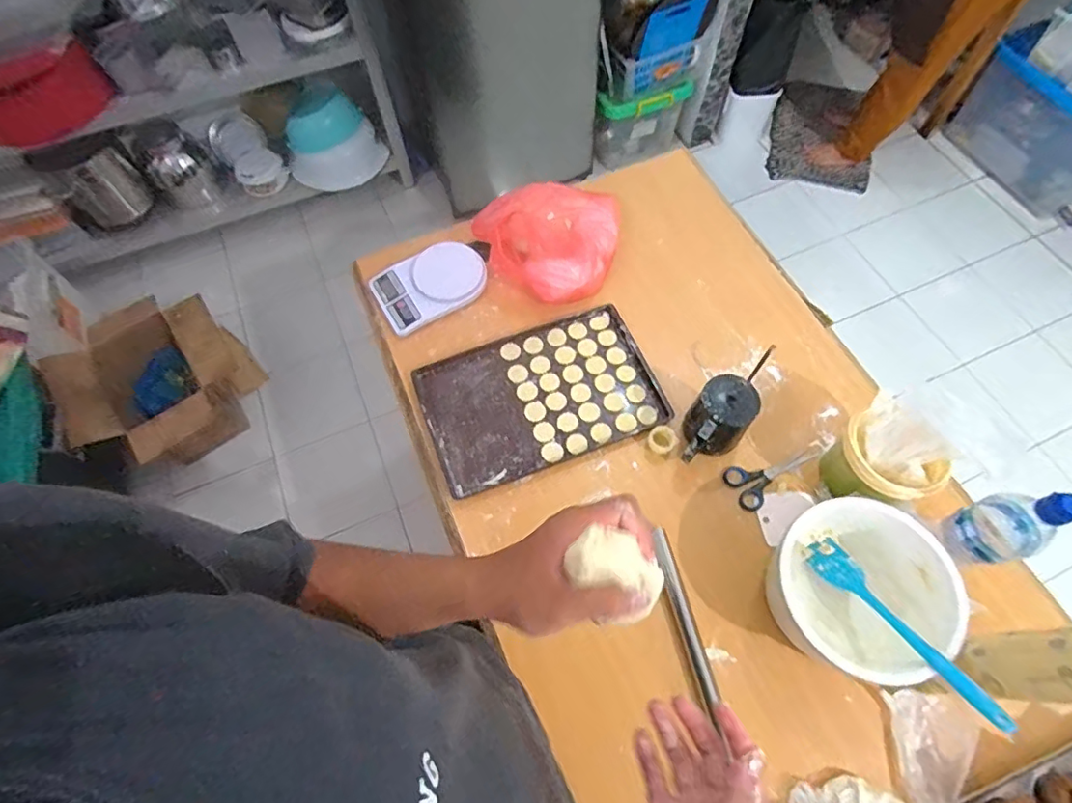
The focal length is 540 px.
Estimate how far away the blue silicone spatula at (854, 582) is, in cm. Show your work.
Opposite edges: (816, 541), (1008, 734)
Physical size across the line of sight ~ 32.4 cm
Apparent size = sqrt((1008 - 816)**2 + (734 - 541)**2) = 272 px
Depth = focal length * physical size / apparent size = 540 * 32.4 / 272 = 64.3 cm
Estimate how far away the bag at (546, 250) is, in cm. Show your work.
Opposite edges: (472, 233), (619, 233)
Physical size across the line of sight ~ 26.7 cm
Apparent size = 619 - 472 = 147 px
Depth = focal length * physical size / apparent size = 540 * 26.7 / 147 = 98.1 cm
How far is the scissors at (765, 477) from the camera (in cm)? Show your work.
Opposite edges: (749, 512), (830, 443)
Physical size across the line of sight ~ 16.3 cm
Apparent size = sqrt((830 - 749)**2 + (512 - 443)**2) = 106 px
Depth = focal length * physical size / apparent size = 540 * 16.3 / 106 = 83.0 cm
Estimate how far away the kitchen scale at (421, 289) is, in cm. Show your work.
Opposite edges: (381, 312), (484, 260)
Physical size across the line of sight ~ 20.5 cm
Apparent size = sqrt((484 - 381)**2 + (312 - 260)**2) = 115 px
Depth = focal length * physical size / apparent size = 540 * 20.5 / 115 = 96.3 cm
